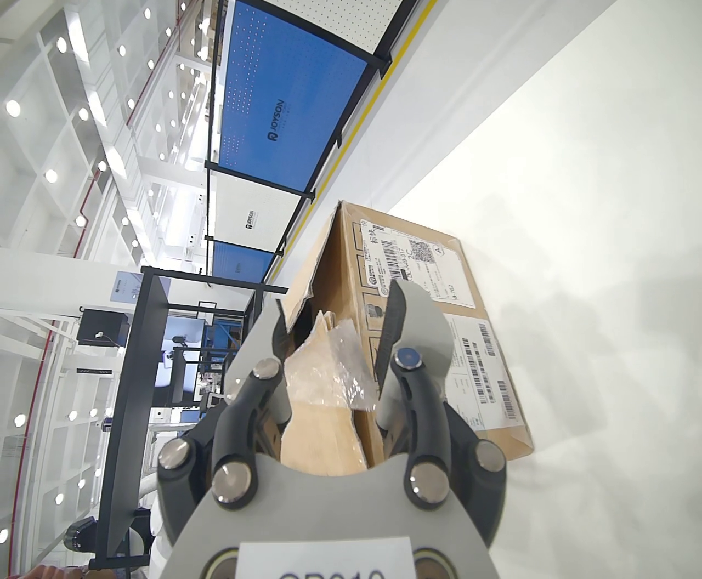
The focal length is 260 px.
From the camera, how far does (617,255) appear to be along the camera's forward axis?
18.0cm

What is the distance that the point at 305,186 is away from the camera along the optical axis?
2.615 meters

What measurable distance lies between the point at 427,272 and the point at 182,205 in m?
5.469

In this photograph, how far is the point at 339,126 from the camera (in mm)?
2087

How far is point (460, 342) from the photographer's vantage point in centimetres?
23.2

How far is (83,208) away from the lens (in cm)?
384.0

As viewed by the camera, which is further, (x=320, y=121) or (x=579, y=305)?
(x=320, y=121)

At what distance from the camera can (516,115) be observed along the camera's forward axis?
264 millimetres

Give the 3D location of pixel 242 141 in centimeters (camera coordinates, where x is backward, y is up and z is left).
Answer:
(-218.4, 123.4, 83.8)

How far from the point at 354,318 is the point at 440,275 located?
115mm

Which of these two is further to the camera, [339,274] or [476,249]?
[476,249]

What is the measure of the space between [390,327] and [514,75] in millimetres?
1329

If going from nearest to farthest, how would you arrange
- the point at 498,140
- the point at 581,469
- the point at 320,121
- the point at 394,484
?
the point at 394,484, the point at 581,469, the point at 498,140, the point at 320,121

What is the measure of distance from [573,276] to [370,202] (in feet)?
5.423

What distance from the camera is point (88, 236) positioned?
12.697 feet

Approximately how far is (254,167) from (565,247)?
263.3 cm

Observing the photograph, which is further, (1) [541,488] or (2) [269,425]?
(1) [541,488]

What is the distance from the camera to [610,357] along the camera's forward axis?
0.587ft

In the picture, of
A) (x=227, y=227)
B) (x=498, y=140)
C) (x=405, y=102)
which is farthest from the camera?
(x=227, y=227)

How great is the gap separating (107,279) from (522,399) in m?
4.501

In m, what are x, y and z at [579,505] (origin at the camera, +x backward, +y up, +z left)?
(-0.183, -0.166, -0.183)

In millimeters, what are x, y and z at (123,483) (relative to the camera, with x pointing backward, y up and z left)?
(-663, -514, 575)

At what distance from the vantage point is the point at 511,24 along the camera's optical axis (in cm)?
93.8
